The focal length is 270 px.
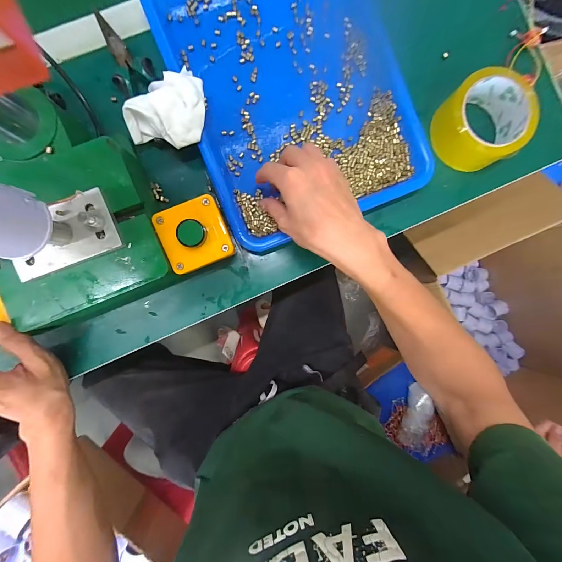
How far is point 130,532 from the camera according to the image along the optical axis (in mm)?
499

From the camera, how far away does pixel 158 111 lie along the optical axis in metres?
0.287

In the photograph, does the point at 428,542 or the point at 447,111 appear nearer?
the point at 428,542

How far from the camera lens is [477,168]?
0.351m

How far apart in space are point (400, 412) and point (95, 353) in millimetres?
883

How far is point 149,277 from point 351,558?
287 mm

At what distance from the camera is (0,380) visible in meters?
0.261

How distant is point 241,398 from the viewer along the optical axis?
1.695 feet

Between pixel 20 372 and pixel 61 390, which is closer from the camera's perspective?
pixel 20 372

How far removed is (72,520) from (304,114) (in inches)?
20.81

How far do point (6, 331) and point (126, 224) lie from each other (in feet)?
0.500

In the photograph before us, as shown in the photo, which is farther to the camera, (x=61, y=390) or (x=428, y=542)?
(x=61, y=390)

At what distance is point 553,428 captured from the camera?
0.532m

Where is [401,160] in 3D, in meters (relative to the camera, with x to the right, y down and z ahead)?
(0.152, -0.153, 0.344)

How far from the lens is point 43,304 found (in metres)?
0.273

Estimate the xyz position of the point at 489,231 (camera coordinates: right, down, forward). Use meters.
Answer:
(0.572, -0.137, 0.747)

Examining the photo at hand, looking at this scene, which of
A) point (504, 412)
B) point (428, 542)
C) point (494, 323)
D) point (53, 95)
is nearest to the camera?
point (428, 542)

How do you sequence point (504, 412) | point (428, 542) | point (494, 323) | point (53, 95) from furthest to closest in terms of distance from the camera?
point (494, 323), point (53, 95), point (504, 412), point (428, 542)

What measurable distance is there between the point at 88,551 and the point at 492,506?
15.30 inches

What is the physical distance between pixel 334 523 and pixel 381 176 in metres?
0.362

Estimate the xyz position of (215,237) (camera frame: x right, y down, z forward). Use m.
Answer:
(-0.069, -0.046, 0.287)

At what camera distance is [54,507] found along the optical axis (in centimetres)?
28.7

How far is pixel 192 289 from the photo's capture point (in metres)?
0.340
